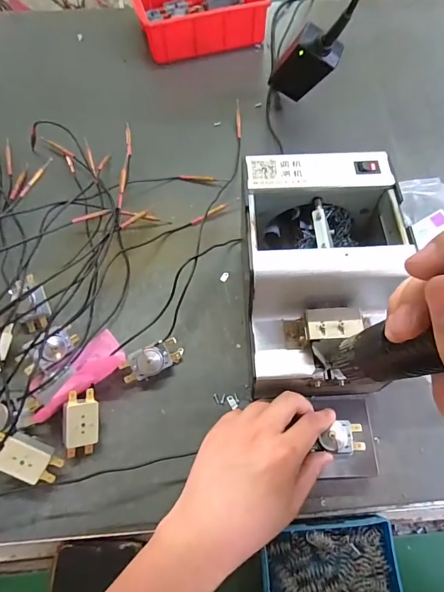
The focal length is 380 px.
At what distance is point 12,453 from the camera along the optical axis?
32.4cm

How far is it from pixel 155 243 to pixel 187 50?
0.34 meters

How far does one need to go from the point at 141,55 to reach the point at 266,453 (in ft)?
2.09

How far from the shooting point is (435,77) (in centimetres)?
56.3

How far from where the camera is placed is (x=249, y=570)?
0.34m

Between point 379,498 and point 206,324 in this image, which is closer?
point 379,498

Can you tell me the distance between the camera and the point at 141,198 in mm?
492

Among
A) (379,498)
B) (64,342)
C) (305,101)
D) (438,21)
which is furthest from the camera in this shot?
(438,21)

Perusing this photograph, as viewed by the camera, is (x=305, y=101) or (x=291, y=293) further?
(x=305, y=101)

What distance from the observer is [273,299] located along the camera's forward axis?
12.78 inches

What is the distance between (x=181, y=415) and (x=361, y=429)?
169mm

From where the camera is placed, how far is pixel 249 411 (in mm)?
306

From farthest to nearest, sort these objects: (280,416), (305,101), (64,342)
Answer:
1. (305,101)
2. (64,342)
3. (280,416)

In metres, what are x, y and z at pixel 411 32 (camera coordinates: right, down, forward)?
(0.318, -0.442, 0.618)

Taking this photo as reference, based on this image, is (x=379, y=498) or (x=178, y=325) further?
(x=178, y=325)

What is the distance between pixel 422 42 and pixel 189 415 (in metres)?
0.69

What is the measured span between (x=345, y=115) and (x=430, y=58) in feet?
0.64

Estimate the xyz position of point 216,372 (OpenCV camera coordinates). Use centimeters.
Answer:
(-0.5, 8.0, 38.7)

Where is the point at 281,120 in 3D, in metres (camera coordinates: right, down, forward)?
(0.088, -0.255, 0.543)

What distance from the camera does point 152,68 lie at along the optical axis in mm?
619

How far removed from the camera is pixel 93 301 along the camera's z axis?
416mm

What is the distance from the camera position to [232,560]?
0.25 m

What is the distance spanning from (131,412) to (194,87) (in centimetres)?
51.9
